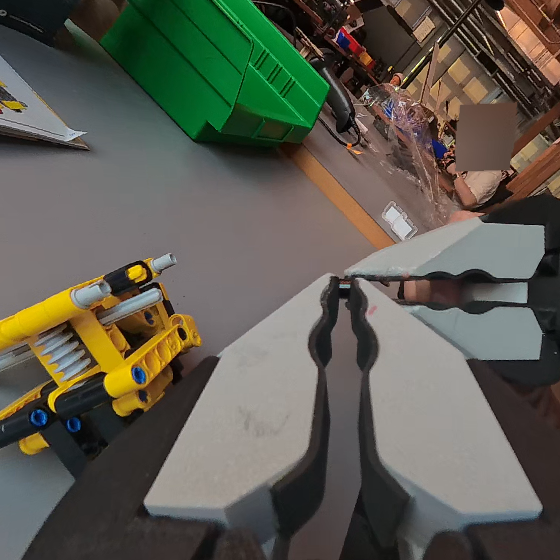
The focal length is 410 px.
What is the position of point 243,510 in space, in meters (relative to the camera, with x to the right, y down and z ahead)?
(-0.005, 0.037, 0.063)

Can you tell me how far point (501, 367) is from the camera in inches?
6.54

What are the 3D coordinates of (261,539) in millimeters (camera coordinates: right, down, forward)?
(-3, 45, 68)

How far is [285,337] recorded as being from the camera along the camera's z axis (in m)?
0.102

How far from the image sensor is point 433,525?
59 millimetres

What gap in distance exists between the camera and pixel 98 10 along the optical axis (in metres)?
0.391

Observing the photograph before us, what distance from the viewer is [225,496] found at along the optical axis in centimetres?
6.5

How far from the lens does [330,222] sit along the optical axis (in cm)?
51.6

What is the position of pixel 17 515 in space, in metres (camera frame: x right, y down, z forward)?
(-0.077, 0.072, 0.131)

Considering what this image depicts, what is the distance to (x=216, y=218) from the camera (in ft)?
1.103

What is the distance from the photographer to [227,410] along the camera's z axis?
0.082 metres

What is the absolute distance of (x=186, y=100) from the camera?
39.8 centimetres
